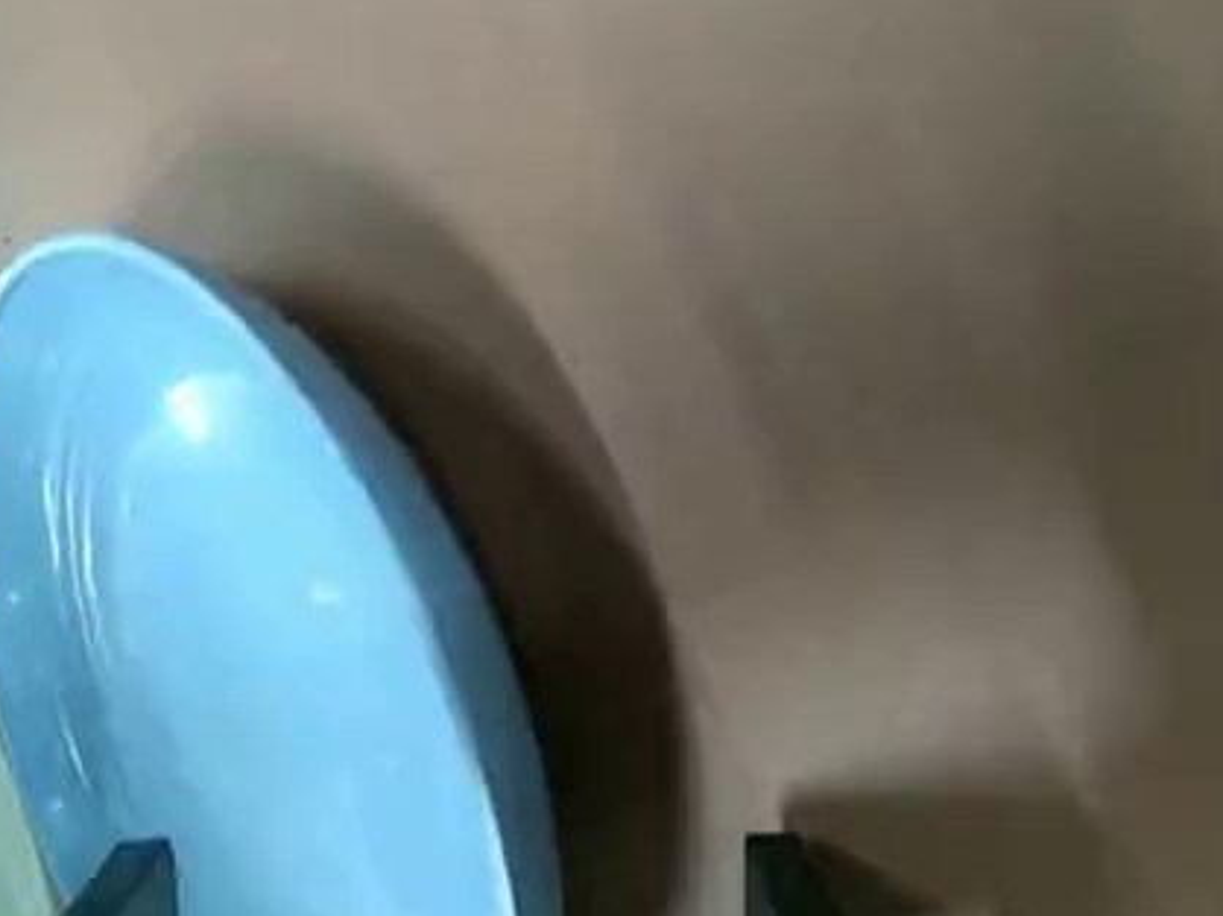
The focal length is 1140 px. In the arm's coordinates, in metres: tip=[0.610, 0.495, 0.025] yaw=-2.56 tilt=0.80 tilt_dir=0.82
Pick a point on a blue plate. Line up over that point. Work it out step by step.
Blue plate: at (244, 654)
Where the gripper would land: (579, 792)
Offset right in the image ~ -0.076 m
Offset up in the image ~ 0.001 m
Image right, in the arm's axes = (cos(yaw), sin(yaw)) = (cos(-2.56), sin(-2.56)) = (-0.836, -0.549)
Image up, in the arm's axes = (-sin(yaw), cos(yaw)) = (0.549, -0.836)
Move = offset right * image right + offset up * image up = -0.076 * (-0.836, -0.549) + 0.001 * (0.549, -0.836) = (0.064, 0.041) m
Target = tip + move = (0.610, 0.495) + (0.064, 0.041) = (0.674, 0.536) m
Distance to move = sqrt(0.064**2 + 0.041**2) = 0.076 m
Lined up before the move (within 0.02 m)? 0.076 >= 0.02, so no
